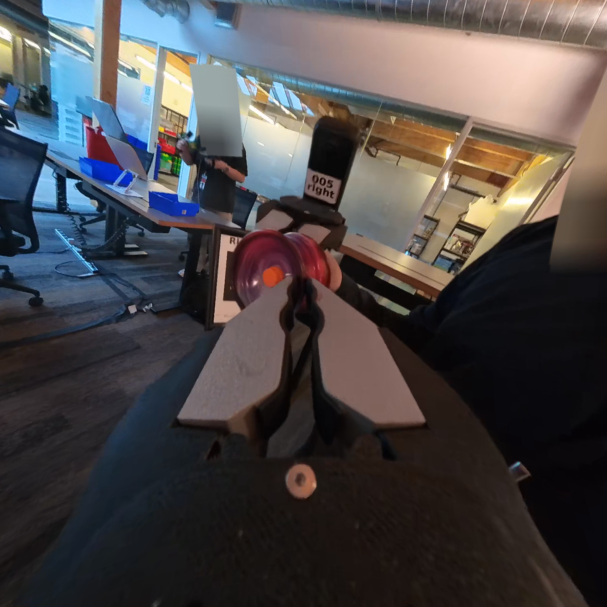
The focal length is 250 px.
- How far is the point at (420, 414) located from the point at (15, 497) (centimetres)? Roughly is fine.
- ~149 centimetres
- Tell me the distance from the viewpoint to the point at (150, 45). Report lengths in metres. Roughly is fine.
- The camera is 4.22 metres from the point at (150, 45).
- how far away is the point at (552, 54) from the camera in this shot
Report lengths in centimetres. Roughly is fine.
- It's roughly 208 centimetres from the lens.
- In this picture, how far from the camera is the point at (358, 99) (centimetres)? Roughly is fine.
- It's roughly 333 centimetres from the lens.
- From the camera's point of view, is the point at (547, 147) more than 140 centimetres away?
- yes
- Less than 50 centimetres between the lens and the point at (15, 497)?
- no
